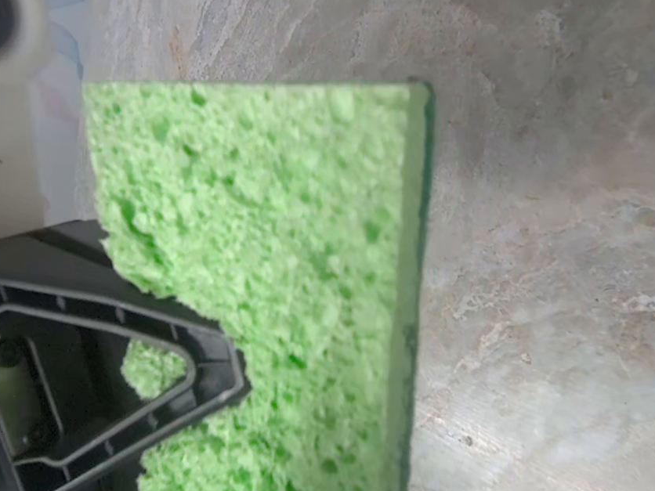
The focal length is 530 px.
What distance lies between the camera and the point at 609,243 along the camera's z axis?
259 millimetres

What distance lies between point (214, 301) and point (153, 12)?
514 millimetres

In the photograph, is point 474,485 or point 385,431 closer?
point 385,431

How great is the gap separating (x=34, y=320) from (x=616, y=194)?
252 millimetres

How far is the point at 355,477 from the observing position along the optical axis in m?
0.100

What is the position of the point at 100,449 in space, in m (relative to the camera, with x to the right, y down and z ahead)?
(-0.057, 0.048, 0.130)

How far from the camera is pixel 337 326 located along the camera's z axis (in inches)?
3.63

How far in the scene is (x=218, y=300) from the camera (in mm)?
107

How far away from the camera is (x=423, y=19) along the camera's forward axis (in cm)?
33.5

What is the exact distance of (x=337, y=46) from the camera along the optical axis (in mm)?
382

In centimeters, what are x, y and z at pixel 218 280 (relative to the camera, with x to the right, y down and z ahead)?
(-2.2, 0.7, 10.4)

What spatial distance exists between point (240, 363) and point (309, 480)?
0.088 feet

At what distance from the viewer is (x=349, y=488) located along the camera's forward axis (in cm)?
10.1

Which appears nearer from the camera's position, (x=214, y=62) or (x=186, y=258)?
(x=186, y=258)

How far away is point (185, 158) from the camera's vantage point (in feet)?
0.324

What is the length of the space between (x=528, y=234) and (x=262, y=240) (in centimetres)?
22.5

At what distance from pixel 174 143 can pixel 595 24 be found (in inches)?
9.80

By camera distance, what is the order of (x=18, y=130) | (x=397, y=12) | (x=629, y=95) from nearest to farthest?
(x=18, y=130) → (x=629, y=95) → (x=397, y=12)

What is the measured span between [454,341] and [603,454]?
9.6 cm

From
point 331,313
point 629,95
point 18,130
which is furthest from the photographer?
point 629,95

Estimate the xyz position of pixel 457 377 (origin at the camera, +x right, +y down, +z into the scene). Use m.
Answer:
(0.077, 0.075, 0.309)

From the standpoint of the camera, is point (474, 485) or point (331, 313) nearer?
point (331, 313)

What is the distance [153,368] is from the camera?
0.393 ft
